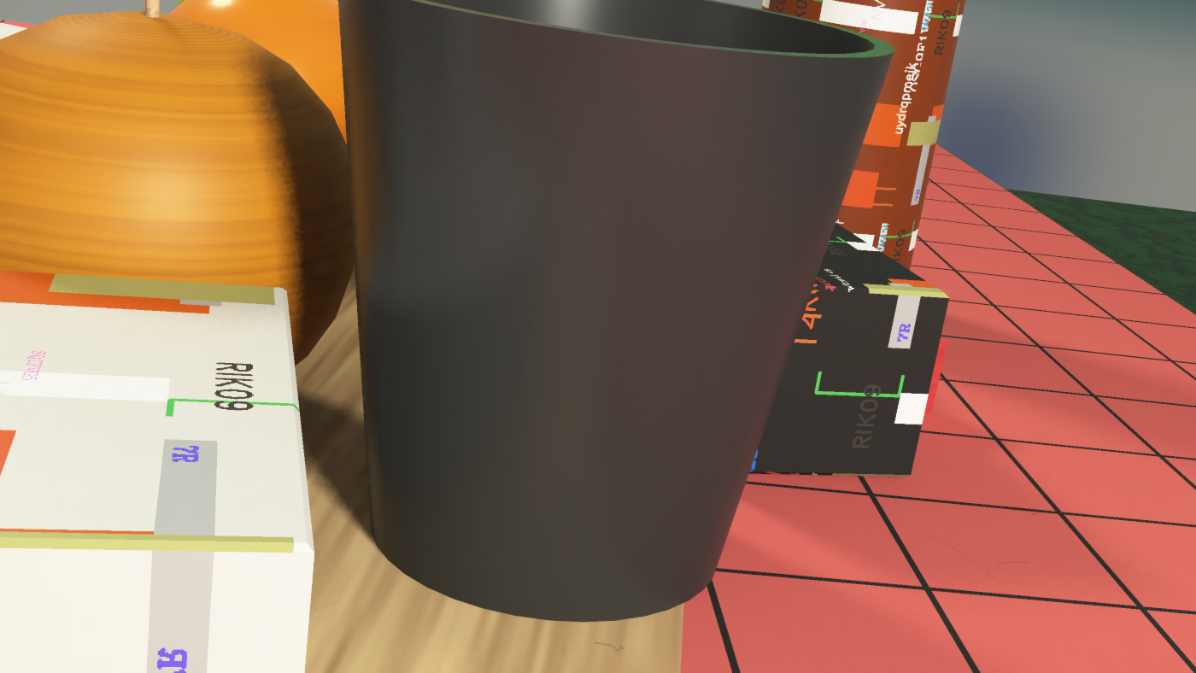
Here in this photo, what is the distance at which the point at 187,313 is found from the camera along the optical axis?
222mm

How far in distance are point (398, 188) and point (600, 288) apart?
0.106 feet

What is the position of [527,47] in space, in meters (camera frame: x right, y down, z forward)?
(-0.009, -0.037, 0.188)

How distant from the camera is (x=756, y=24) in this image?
25.7cm

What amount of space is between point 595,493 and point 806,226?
0.162ft

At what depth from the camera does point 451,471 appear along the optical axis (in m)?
0.218

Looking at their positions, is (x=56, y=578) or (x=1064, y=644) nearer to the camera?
(x=56, y=578)

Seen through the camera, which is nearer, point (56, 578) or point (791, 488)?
point (56, 578)

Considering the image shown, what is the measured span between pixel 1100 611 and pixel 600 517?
0.097 m

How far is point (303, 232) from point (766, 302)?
0.285ft

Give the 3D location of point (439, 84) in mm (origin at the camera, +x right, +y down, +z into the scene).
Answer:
(-21, -34, 196)

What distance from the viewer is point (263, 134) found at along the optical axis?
25.0cm

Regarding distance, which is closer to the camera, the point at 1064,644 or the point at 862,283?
the point at 1064,644

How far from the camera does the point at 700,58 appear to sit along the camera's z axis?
188 millimetres

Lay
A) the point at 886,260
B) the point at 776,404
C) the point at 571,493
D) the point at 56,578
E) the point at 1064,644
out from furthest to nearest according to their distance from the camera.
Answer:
the point at 886,260
the point at 776,404
the point at 1064,644
the point at 571,493
the point at 56,578

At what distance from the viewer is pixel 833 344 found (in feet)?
0.940

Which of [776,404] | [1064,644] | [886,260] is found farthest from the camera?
[886,260]

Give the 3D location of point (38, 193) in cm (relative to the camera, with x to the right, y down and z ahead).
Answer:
(-9.0, -2.3, 23.6)

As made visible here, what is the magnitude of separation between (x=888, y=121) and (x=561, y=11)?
0.145 m

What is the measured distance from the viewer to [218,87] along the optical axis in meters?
0.248

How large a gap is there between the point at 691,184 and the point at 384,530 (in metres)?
0.080

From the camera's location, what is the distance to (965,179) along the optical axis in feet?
2.148

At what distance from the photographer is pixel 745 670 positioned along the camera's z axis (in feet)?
0.719
